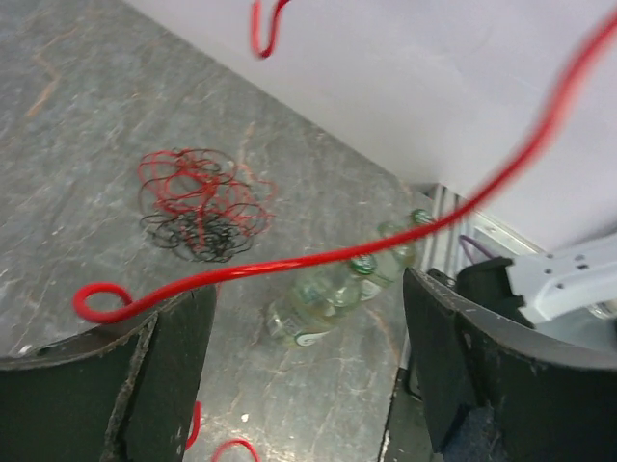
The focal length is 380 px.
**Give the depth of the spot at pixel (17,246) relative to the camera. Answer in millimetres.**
360 millimetres.

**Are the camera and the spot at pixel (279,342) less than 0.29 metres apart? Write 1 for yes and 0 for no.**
0

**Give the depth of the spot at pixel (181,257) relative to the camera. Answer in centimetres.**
42.5 centimetres.

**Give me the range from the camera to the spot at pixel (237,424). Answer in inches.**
14.2 inches.

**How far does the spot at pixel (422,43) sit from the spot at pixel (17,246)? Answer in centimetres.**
56.8 centimetres.

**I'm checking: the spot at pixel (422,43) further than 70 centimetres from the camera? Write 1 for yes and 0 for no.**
0

